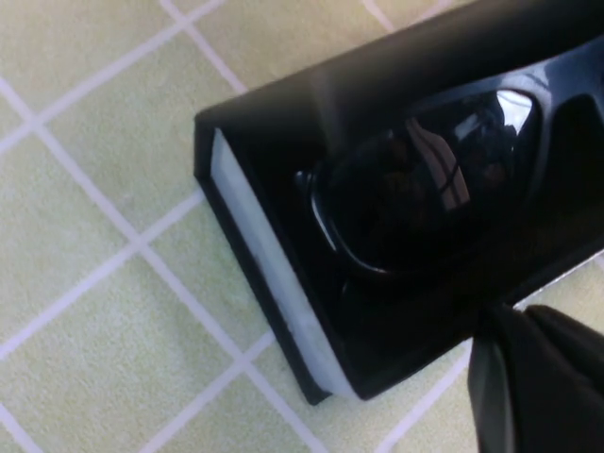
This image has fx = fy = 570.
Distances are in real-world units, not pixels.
Please estimate how far the point at 152,320 lies from the point at 122,169.
43 millimetres.
How far away does the point at 410,331 sit from the point where this was shot?
125 millimetres.
Is the point at 316,377 or is the point at 513,385 the farther one from the camera?
The point at 316,377.
So how far away from us is the point at 246,381 in this picture?
154 millimetres.
Depth reading at the point at 122,169?
160 millimetres.
